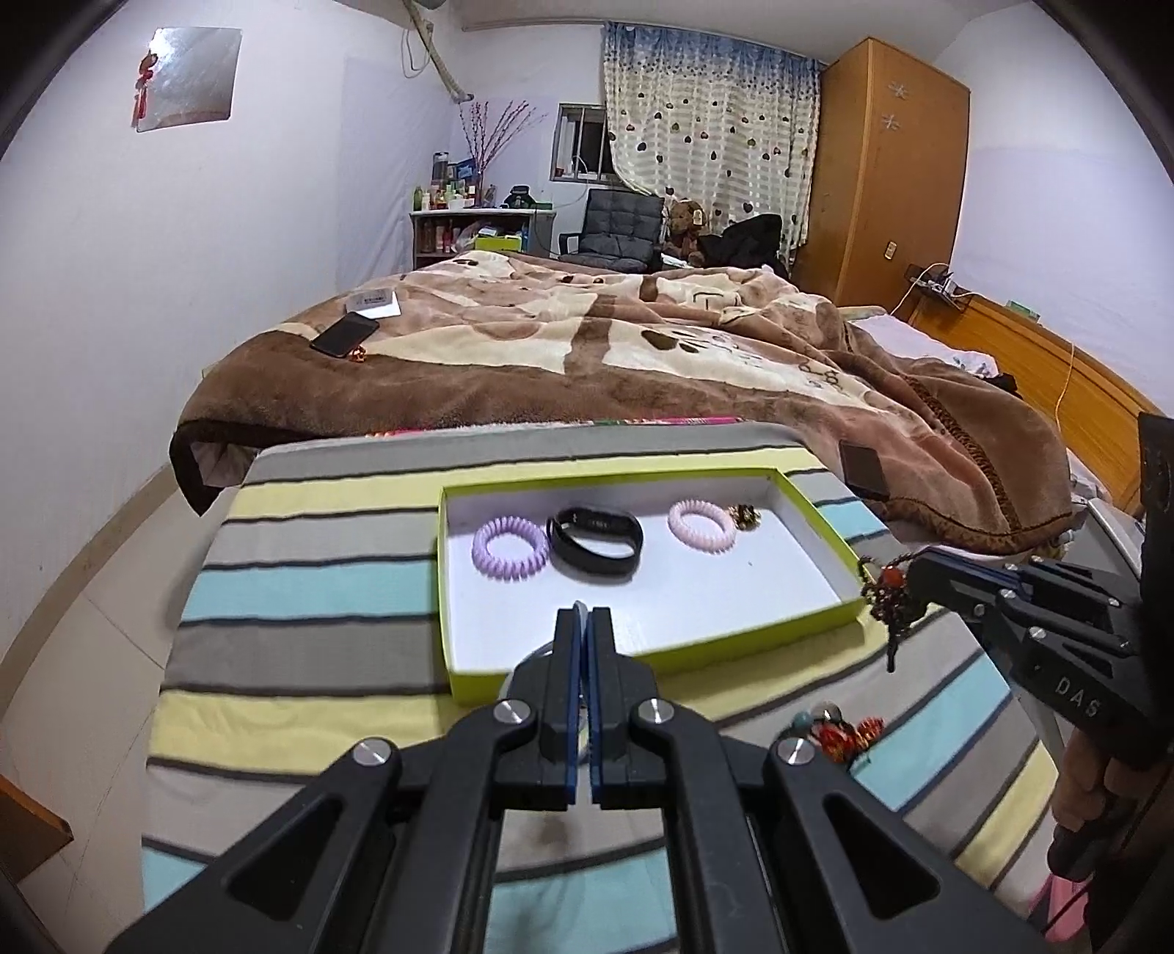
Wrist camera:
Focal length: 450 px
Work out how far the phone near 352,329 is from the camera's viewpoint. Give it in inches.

about 29.8 in

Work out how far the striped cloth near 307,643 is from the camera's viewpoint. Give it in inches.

about 8.7 in

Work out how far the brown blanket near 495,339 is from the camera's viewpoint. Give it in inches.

about 31.7 in

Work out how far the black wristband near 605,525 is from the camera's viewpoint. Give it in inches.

about 12.6 in

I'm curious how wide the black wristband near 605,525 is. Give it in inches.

about 2.7 in

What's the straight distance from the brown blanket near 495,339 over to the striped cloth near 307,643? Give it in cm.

about 70.5 cm

